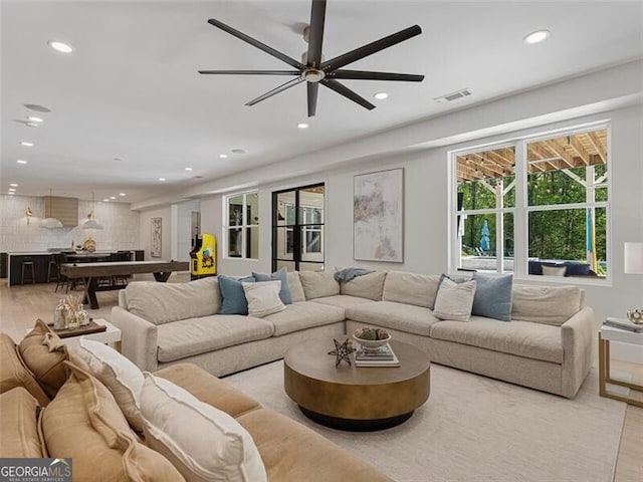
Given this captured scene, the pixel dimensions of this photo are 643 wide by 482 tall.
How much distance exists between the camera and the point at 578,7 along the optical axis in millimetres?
2471

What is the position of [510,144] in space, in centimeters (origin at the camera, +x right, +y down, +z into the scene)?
(241, -123, 456)

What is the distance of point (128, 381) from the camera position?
1246 mm

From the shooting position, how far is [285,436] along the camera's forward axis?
1.42 meters

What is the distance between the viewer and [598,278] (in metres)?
3.89

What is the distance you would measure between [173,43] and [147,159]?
447 centimetres

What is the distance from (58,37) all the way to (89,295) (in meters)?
4.99

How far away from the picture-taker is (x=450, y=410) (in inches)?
102

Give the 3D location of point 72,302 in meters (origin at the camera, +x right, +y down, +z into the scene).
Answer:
(-1.94, 0.48, 2.80)

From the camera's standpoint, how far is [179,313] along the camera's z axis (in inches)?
138

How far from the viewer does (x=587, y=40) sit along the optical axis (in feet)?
9.45

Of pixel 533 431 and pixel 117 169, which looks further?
pixel 117 169

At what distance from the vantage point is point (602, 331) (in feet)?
9.32

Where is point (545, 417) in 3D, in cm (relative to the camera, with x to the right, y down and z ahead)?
(155, 122, 249)

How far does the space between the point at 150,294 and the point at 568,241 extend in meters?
4.56

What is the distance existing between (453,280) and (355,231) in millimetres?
2472

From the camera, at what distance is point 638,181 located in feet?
11.6

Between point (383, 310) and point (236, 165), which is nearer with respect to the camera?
point (383, 310)

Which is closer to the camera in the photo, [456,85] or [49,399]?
[49,399]

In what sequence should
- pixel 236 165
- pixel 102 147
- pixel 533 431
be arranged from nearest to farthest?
pixel 533 431 < pixel 102 147 < pixel 236 165

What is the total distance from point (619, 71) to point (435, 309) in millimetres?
2818

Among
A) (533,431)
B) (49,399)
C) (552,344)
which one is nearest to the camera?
(49,399)

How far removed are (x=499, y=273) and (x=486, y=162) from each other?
59.0 inches
